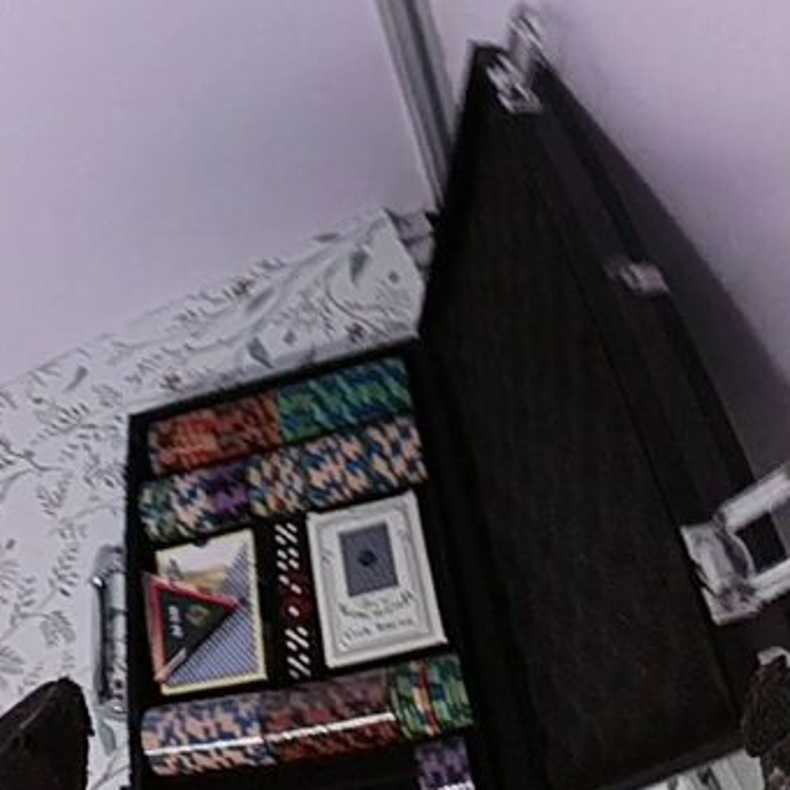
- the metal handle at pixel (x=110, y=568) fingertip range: 17.4 in
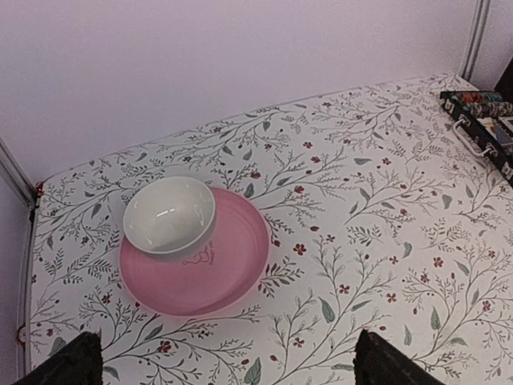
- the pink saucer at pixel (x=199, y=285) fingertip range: 11.2 in
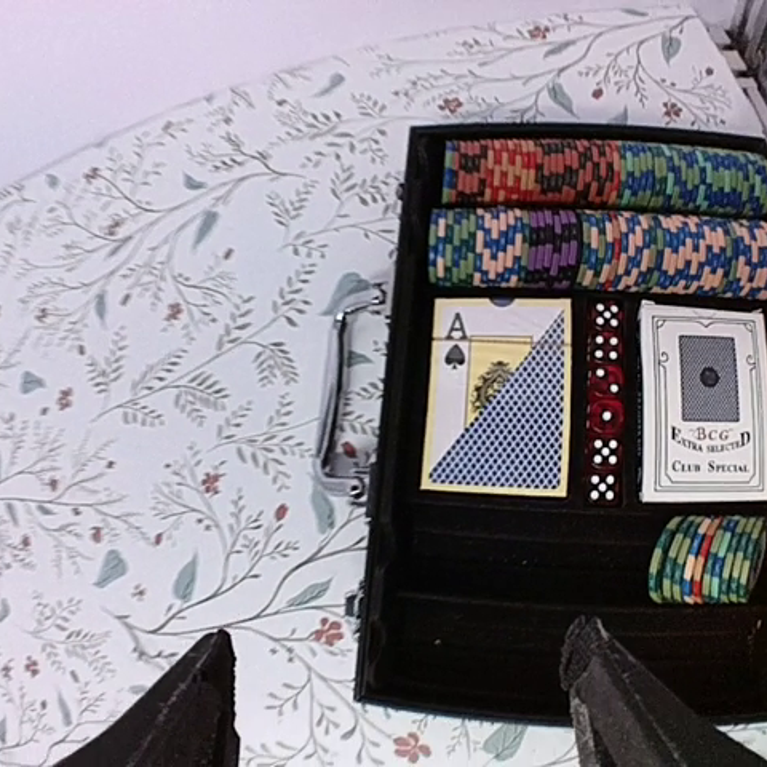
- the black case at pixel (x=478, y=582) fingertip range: 5.7 in
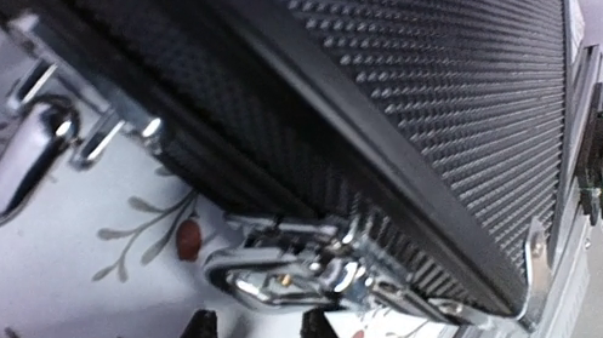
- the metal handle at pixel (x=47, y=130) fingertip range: 2.7 in
